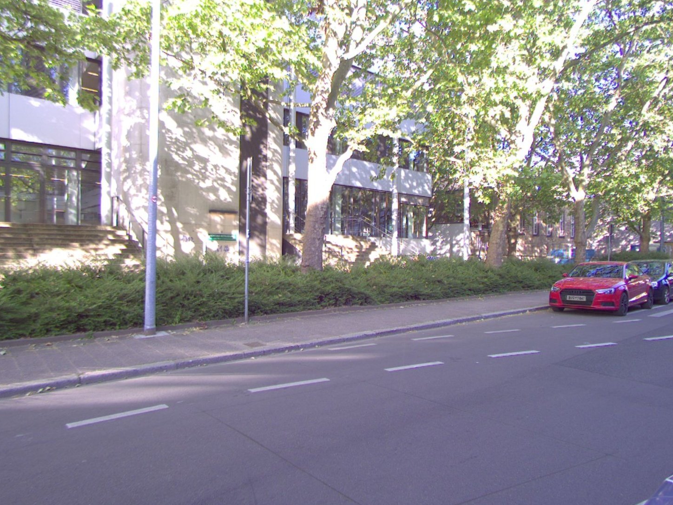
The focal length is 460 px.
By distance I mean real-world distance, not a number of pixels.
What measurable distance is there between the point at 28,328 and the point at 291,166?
51.1 ft

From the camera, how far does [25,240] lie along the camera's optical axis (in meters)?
13.2

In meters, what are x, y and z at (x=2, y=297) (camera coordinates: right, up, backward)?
(-5.15, -0.66, -6.84)

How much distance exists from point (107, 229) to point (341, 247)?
10.1 meters

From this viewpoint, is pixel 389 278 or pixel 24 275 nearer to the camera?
pixel 24 275

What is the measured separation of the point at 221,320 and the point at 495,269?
37.0ft

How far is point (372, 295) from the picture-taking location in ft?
39.6

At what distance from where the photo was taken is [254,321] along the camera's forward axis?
924 cm

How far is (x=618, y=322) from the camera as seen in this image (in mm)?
10952

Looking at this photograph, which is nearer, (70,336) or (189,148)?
(70,336)

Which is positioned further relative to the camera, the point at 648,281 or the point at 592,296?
the point at 648,281

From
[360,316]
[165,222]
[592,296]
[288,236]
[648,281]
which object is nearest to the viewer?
[360,316]

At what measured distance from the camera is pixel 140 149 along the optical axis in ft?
52.8

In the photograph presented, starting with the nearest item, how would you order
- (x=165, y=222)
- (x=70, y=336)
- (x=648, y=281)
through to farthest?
(x=70, y=336) → (x=648, y=281) → (x=165, y=222)

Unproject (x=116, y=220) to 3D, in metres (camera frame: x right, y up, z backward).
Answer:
(-7.89, 1.09, -16.08)

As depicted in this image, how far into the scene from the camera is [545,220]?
48706 millimetres

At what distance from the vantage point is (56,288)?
746cm

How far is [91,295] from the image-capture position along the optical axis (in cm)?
785

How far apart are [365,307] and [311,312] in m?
1.79

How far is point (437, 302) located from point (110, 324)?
9.00m

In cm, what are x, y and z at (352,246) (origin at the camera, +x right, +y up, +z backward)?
(71, 29, -2197)

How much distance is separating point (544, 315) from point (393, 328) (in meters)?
4.99

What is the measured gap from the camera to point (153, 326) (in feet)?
25.6
